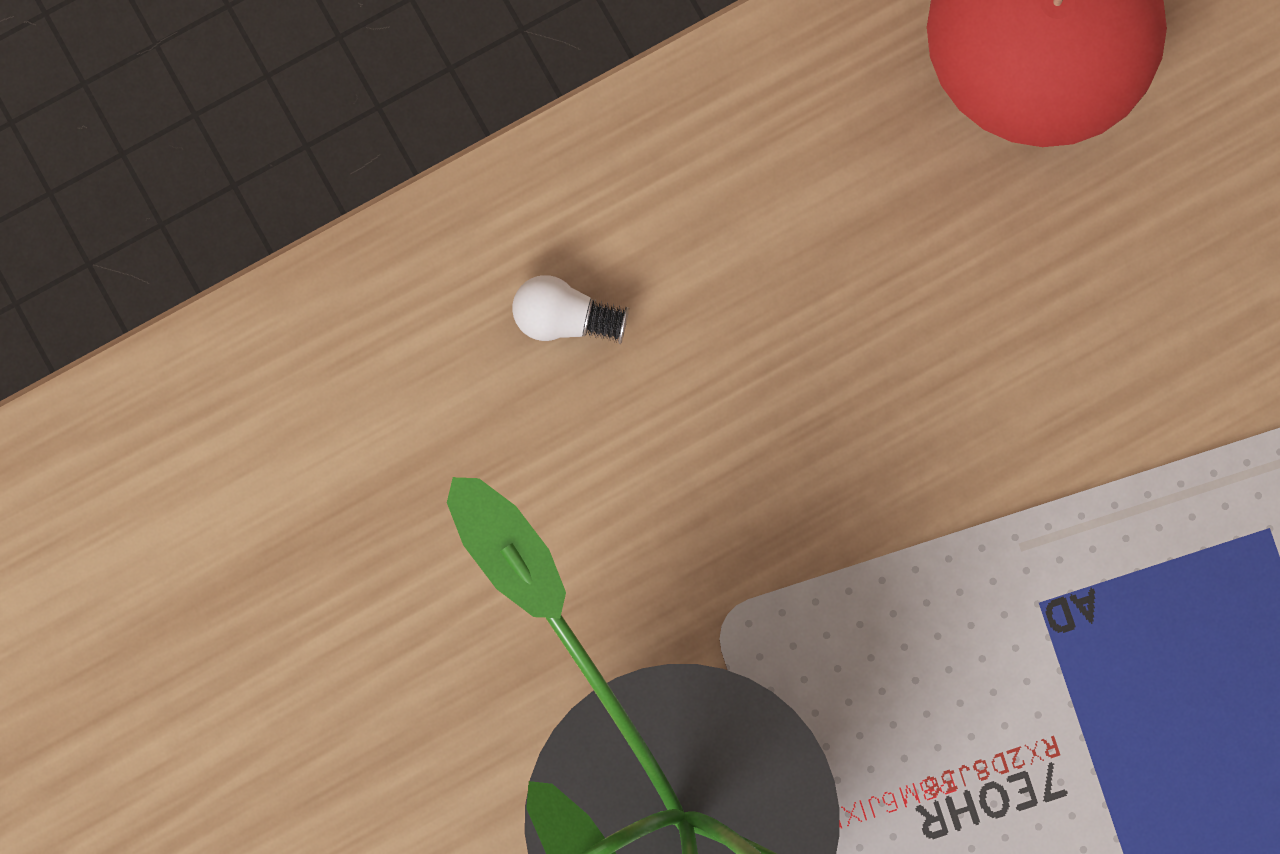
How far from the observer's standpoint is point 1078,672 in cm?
125.6

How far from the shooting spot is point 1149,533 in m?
1.262

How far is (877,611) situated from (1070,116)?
6.27 inches

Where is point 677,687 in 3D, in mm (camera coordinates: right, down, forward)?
(11, 73, 1176)

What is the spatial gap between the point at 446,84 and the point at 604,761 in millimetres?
976

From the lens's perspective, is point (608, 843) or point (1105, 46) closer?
point (608, 843)

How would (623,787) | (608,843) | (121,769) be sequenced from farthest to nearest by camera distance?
(121,769), (623,787), (608,843)

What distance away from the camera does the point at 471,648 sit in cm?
125.8

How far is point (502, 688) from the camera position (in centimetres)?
125.7

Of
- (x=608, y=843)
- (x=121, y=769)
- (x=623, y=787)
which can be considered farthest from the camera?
(x=121, y=769)

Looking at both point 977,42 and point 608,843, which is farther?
point 977,42

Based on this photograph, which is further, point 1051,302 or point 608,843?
point 1051,302

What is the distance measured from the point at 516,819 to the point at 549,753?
8.3 centimetres

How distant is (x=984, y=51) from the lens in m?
1.225

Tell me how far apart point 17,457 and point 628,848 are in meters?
0.235

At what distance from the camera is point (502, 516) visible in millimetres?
1106

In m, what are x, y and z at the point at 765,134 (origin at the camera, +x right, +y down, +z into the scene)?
(0.038, -0.089, 1.280)

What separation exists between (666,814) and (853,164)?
0.285m

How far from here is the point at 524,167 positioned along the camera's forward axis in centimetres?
127.8

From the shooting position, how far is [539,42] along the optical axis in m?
2.111

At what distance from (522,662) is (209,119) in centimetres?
89.5

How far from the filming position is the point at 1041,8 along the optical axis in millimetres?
1219

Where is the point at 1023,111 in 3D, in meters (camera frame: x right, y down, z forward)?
(0.113, -0.093, 1.230)
